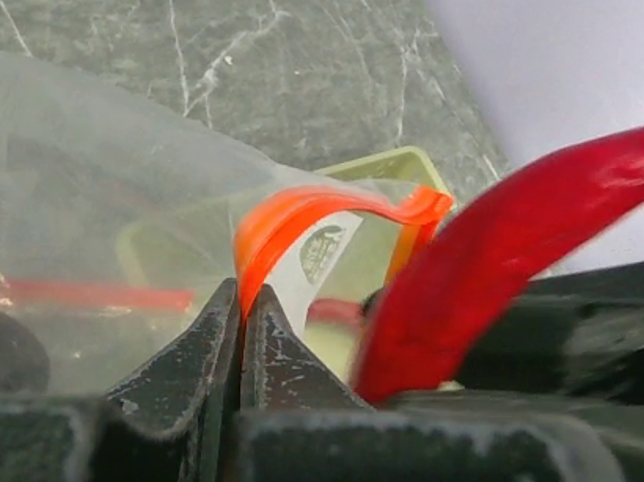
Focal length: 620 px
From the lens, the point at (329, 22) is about 672mm away.
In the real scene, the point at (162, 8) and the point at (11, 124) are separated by 197mm, point to point.
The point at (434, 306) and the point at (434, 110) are 631mm apart.
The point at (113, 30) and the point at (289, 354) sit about 486mm from each other.
